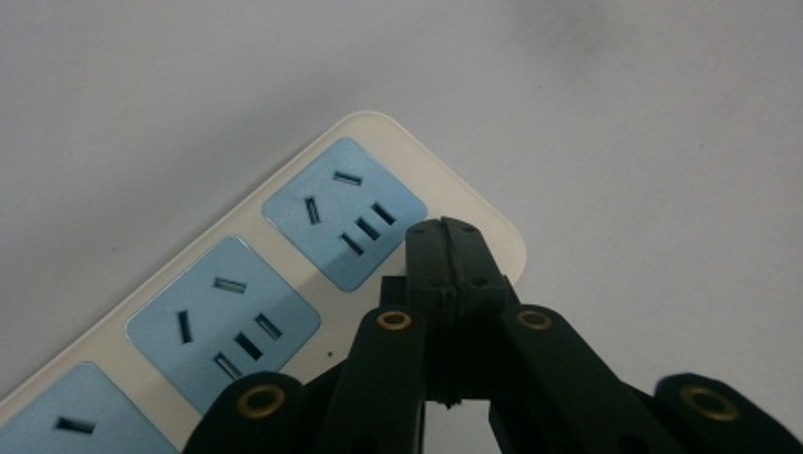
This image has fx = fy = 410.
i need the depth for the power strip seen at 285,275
10.5 centimetres

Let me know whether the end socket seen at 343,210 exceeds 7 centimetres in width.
no

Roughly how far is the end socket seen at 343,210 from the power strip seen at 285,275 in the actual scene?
2.3 centimetres

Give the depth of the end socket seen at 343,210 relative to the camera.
11.3 centimetres

